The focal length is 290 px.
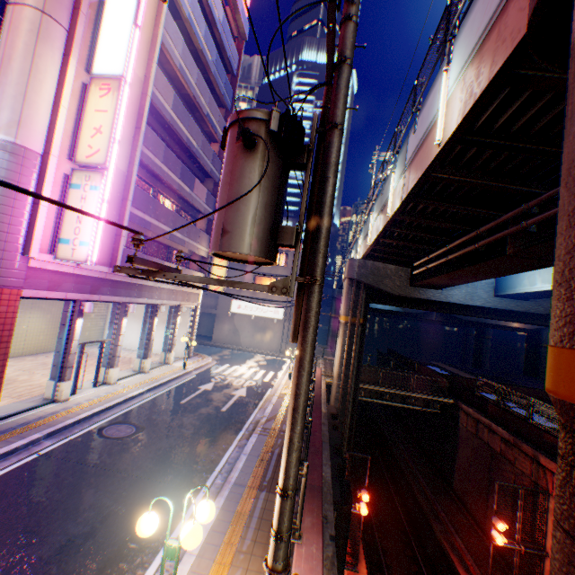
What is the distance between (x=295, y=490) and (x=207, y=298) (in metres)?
32.7

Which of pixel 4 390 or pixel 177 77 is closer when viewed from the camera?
pixel 4 390

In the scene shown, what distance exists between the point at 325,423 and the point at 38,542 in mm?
9790

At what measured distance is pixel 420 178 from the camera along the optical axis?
8.27 m

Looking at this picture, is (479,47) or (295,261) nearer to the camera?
(295,261)

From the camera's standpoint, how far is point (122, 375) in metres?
16.5

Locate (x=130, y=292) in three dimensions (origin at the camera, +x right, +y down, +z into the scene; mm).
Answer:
(-8231, 259, 15094)

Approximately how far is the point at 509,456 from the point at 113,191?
23.5 meters

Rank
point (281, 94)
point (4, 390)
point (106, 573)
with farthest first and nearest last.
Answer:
point (281, 94) → point (4, 390) → point (106, 573)

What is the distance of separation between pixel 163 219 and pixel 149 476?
13.1m

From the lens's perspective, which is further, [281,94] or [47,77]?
[281,94]

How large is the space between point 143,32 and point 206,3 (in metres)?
9.00

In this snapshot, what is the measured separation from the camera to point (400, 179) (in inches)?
424

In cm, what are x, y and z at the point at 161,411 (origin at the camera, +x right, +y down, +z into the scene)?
(-558, 550, 1270)

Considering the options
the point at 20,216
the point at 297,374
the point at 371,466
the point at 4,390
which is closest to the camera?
the point at 297,374

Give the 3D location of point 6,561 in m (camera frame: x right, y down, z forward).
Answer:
(-5.15, 5.03, 5.27)

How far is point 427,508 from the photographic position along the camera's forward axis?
17922mm

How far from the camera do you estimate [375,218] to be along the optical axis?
15.8m

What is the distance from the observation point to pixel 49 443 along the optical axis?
9141 mm

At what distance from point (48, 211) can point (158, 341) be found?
15.3 metres

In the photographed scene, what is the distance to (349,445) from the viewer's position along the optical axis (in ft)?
68.0

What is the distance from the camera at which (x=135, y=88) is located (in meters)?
13.5

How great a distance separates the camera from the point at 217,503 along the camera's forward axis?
7.23 m
